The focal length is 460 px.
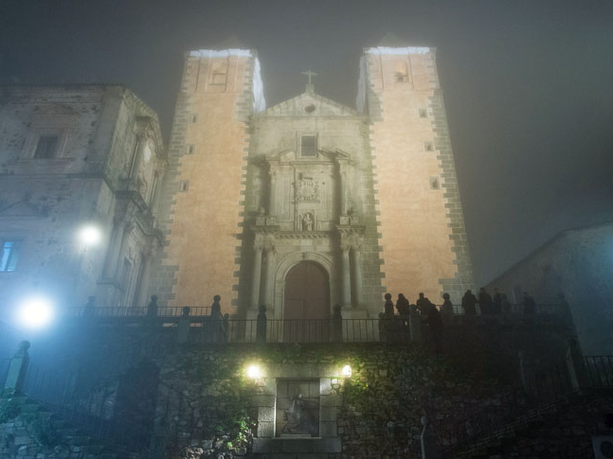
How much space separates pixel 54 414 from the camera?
11.3 meters

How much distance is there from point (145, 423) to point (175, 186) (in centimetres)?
1284

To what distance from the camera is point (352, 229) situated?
20.7 metres

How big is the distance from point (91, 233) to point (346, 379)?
11939 millimetres

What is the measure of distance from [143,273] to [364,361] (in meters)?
12.9

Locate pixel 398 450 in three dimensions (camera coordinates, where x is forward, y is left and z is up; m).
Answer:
(12.04, -2.41, -5.82)

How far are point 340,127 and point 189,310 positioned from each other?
528 inches

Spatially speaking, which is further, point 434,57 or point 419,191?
point 434,57

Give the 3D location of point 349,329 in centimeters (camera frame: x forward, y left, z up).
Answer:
(1884, -175, -411)

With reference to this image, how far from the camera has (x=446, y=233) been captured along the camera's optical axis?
70.6 ft

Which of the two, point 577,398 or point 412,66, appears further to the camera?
point 412,66

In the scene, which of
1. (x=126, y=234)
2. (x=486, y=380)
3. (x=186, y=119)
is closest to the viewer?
(x=486, y=380)

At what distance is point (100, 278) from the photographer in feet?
62.2

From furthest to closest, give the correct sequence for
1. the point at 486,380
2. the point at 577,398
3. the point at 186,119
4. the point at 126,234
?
1. the point at 186,119
2. the point at 126,234
3. the point at 486,380
4. the point at 577,398

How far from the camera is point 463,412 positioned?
41.6 ft

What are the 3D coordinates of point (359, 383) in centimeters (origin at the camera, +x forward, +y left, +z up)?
(1307, -151, -439)

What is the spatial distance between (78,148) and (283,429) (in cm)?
1520

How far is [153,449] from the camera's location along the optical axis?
39.4 feet

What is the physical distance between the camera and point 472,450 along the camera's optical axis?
10824mm

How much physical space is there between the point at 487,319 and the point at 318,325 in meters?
7.13

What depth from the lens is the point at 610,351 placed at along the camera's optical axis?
22369 millimetres

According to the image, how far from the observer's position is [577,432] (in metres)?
10.9
